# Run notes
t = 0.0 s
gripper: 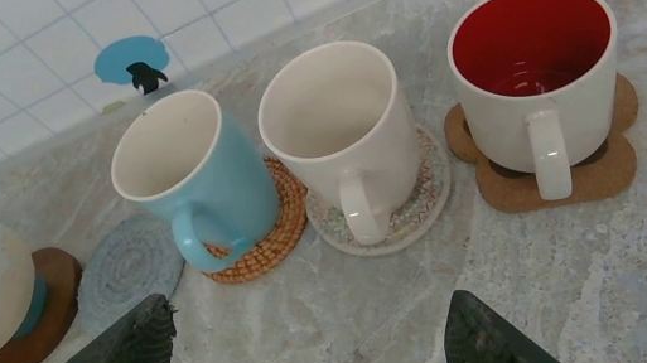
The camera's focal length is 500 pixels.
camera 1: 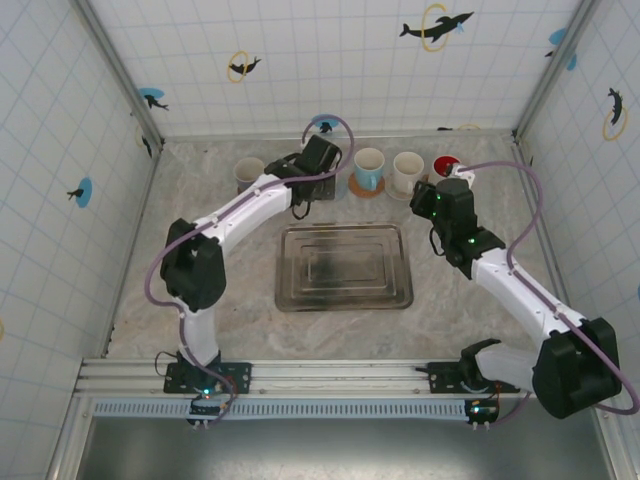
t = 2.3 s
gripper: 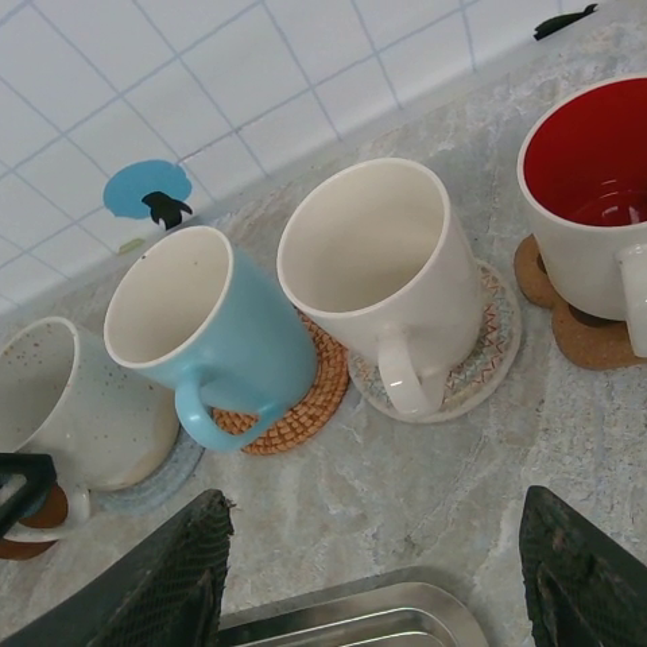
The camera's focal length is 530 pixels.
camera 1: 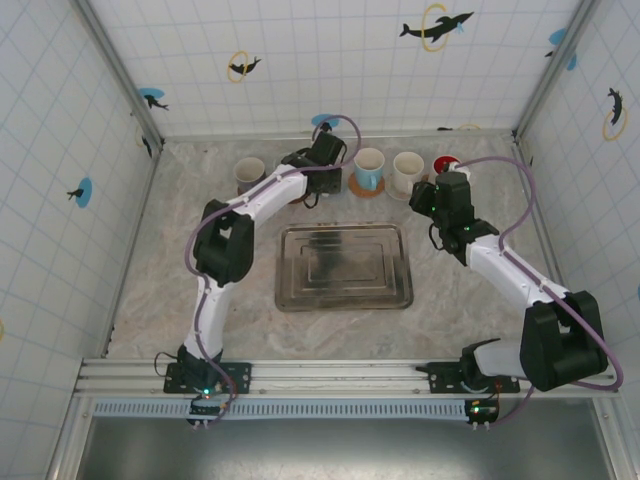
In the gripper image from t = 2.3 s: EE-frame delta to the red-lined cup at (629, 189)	right by 13.4 cm, up by 1.6 cm and forward by 21.0 cm
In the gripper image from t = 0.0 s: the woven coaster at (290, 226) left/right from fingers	left by 1.1 cm
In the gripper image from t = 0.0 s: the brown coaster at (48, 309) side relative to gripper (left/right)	left
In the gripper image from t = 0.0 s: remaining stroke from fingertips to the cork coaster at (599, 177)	17.9 cm
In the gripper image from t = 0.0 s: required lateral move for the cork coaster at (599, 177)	right
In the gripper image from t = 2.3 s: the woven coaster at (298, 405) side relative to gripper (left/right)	left
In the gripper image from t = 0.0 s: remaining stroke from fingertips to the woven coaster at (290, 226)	22.7 cm
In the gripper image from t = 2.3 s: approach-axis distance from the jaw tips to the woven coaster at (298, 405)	20.1 cm
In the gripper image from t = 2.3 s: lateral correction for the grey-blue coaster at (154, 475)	left
